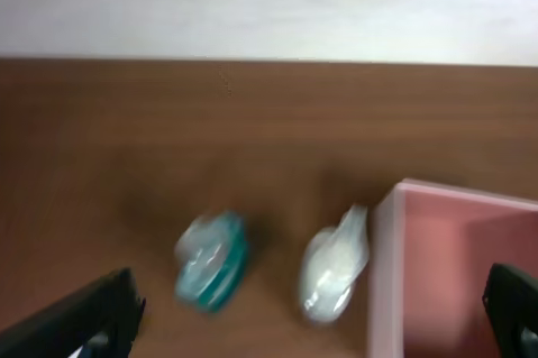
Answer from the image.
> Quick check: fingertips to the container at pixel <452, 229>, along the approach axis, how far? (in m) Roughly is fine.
0.33m ahead.
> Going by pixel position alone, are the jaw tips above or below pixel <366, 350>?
The jaw tips appear above pixel <366, 350> in the 2D image.
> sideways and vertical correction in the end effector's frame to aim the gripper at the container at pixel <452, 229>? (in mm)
You'd move 182mm right and 233mm down.
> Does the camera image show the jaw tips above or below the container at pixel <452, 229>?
The jaw tips appear below the container at pixel <452, 229> in the camera image.
